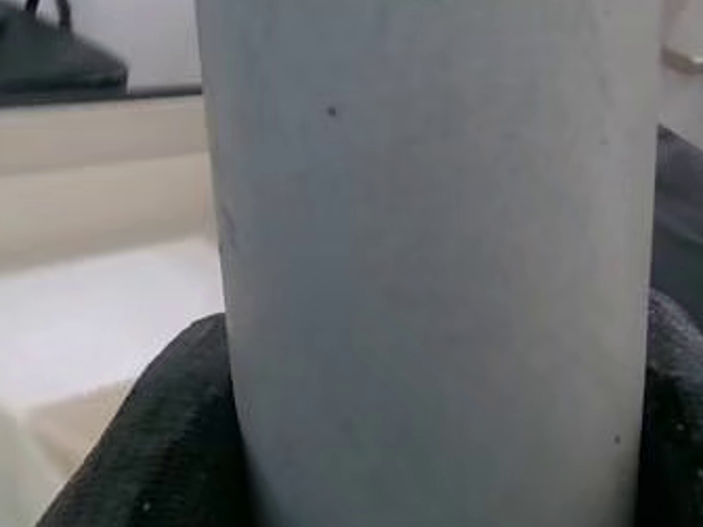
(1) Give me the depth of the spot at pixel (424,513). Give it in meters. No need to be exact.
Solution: 0.06
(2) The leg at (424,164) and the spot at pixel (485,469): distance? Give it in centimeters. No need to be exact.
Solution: 2
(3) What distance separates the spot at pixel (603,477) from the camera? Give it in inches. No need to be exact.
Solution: 3
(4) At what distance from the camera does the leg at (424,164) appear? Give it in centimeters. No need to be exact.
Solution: 6
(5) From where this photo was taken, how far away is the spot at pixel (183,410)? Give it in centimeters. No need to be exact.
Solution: 7
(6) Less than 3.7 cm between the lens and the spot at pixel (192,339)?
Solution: Nope
